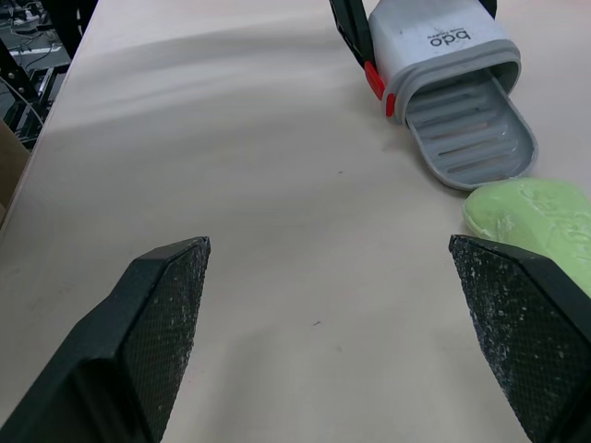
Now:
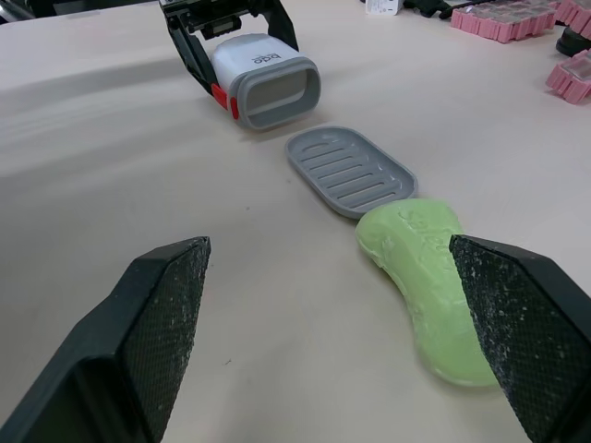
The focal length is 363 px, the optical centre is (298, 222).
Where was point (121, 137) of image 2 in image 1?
[214, 88]
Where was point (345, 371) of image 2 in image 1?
[448, 354]
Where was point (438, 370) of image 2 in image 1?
hidden
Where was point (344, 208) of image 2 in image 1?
[450, 180]
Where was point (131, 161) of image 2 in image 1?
[223, 113]
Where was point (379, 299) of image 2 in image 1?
hidden
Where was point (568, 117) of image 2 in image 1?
out of view
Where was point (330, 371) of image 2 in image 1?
[429, 351]
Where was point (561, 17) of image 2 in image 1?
out of view
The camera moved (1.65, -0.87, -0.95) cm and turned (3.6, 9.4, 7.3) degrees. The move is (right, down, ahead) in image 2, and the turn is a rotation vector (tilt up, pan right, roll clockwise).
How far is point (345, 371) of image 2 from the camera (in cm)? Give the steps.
Same point in image 1: (448, 354)
Lens distortion: small
With the camera's turn undone = (448, 354) rotated by (-3.6, -9.4, -7.3) degrees = (401, 356)
Disparity in x = 401 − 345 = 56 px
Pixels from centre = 401 − 298 = 103 px
Depth = (focal length × move right − pixels from centre × move ahead) ÷ disparity = (363 × 1.65 − 103 × (-0.95)) ÷ 56 = (598.95 − (-97.85)) ÷ 56 = 696.8 ÷ 56 = 12.4 cm
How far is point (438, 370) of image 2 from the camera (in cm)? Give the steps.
Same point in image 1: hidden, so can't triangulate
Estimated depth ≈ 11.9 cm
